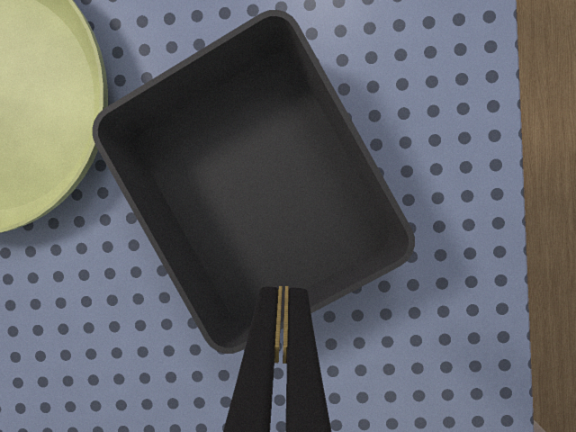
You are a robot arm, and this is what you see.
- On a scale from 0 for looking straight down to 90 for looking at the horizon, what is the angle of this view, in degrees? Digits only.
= 4
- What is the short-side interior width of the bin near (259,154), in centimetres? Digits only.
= 12
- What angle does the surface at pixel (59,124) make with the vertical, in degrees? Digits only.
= 90
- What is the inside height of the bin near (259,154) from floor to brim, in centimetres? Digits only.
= 4
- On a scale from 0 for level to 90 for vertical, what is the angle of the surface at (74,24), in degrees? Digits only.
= 28
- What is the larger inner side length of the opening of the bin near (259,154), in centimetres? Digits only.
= 14
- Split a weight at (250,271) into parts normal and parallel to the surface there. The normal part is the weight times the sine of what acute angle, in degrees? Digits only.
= 90
